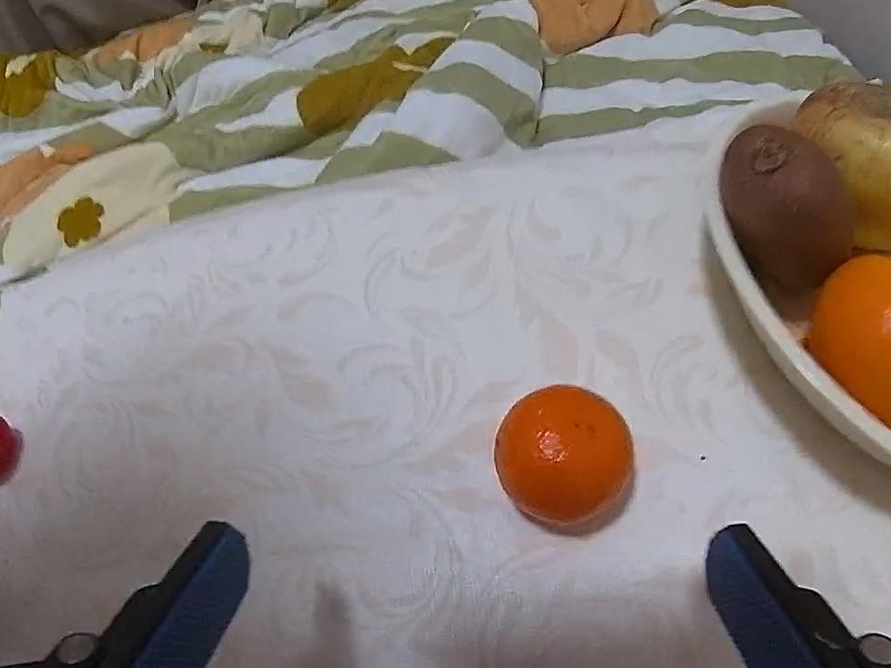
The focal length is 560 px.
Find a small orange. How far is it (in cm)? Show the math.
Pixel: (565, 449)
Endpoints: (525, 396), (602, 512)
Size in pixels = sqrt((602 - 525)**2 + (512 - 396)**2) = 139 px
Actual size ~ 3.6 cm
Depth = focal length * actual size / size in pixels = 560 * 3.6 / 139 = 14.5 cm
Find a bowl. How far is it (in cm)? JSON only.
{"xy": [781, 334], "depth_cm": 13.9}
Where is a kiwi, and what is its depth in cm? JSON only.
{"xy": [787, 198], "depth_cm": 14.0}
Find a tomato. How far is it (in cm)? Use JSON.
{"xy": [1, 444], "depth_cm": 17.7}
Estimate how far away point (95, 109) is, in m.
0.653
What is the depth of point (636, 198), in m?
0.220
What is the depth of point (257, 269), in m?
0.221
